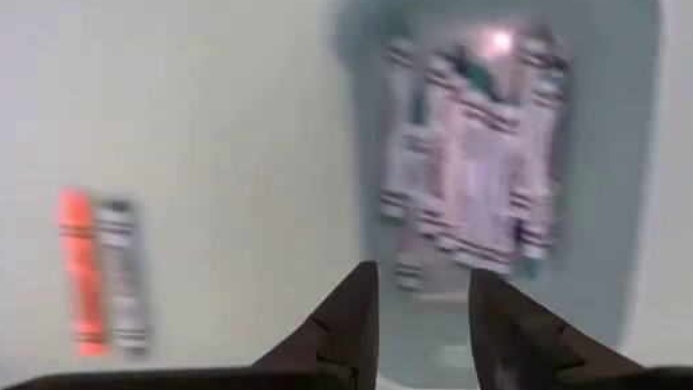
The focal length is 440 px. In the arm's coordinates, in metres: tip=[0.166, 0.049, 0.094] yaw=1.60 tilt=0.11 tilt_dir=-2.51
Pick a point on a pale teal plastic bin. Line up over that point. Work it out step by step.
Pale teal plastic bin: at (610, 172)
Where the gripper would land: (424, 201)
Gap right in the image ≈ 0.086 m
Gap up in the image ≈ 0.013 m
Image right, in the arm's axes = (cos(yaw), sin(yaw)) = (cos(1.60), sin(1.60)) = (-0.029, 1.000)
Image up, in the arm's axes = (-sin(yaw), cos(yaw)) = (-1.000, -0.029)
Move = gap right × image right + gap up × image up = 0.086 × (-0.029, 1.000) + 0.013 × (-1.000, -0.029) = (-0.015, 0.086) m
Target = tip + move = (0.166, 0.049) + (-0.015, 0.086) = (0.151, 0.135) m
Distance to move = √((-0.015)² + 0.086²) = 0.087 m
Lined up before the move (within 0.02 m)? 0.087 ≥ 0.02, so no
